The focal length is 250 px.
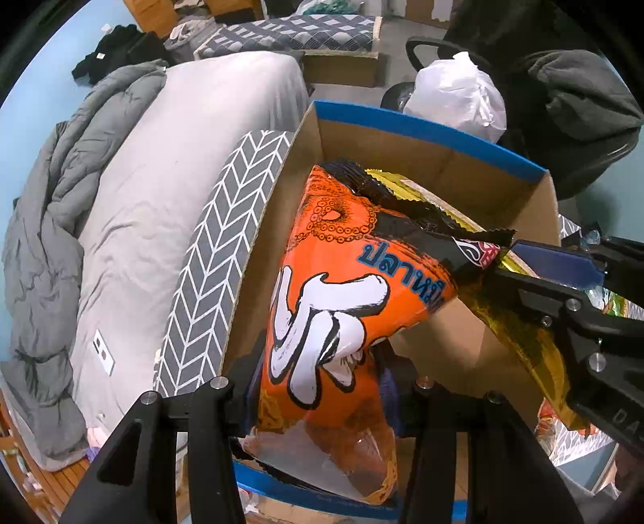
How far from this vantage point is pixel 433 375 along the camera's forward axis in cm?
21.5

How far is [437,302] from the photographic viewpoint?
0.07 metres

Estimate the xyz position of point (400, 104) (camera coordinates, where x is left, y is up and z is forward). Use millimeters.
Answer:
(-210, 439, 519)

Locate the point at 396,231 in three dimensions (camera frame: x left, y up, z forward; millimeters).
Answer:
(-24, 13, 75)

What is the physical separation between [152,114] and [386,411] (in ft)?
3.87

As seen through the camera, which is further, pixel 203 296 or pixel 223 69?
pixel 223 69

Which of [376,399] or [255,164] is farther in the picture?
[255,164]

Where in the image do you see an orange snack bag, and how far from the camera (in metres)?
(330, 290), 0.070 metres

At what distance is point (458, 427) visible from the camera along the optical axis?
0.198 feet

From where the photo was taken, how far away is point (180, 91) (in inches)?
27.62

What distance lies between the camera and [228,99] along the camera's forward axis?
0.65m

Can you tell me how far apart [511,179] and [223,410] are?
0.26 meters

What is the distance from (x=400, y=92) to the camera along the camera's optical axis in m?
0.54

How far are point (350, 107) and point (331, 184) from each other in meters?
0.11

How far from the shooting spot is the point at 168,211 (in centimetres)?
57.8

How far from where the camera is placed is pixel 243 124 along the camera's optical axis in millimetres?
640

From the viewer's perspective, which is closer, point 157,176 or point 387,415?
point 387,415
